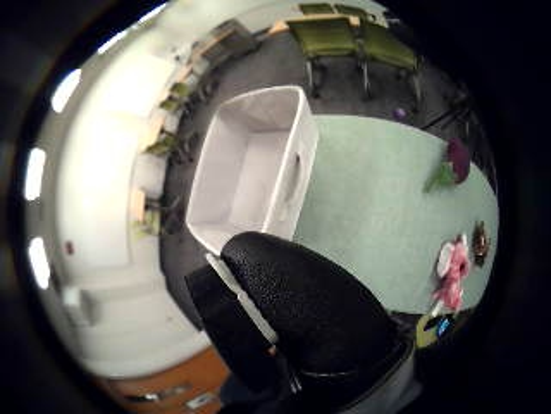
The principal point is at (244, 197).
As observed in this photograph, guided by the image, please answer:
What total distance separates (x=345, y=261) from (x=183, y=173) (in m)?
2.323

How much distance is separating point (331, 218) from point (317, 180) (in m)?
0.099

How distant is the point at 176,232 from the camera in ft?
6.896

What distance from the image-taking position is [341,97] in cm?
84.3

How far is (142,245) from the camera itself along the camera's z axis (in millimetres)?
2231

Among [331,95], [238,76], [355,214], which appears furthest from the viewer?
[238,76]

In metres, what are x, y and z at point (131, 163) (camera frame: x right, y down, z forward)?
(-2.081, -0.648, 1.932)

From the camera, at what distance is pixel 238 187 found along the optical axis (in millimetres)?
391

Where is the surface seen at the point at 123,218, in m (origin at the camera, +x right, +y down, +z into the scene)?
(-2.292, 0.379, 1.927)

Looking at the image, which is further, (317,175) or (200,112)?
(200,112)

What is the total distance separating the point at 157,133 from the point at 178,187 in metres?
0.941

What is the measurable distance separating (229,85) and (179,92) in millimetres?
919

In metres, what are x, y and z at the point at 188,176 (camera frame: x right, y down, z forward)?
(-0.888, -0.338, 1.998)

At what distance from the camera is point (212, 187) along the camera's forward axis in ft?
1.120

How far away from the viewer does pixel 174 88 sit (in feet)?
5.716

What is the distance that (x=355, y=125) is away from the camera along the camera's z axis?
10.05 inches

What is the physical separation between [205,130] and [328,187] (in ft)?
6.785

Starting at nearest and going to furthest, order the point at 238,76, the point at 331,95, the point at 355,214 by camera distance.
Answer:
the point at 355,214 → the point at 331,95 → the point at 238,76

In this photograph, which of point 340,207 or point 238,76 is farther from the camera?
point 238,76

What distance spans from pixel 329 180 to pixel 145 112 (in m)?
3.058

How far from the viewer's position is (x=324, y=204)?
29.2cm

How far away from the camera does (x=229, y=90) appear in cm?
172.5
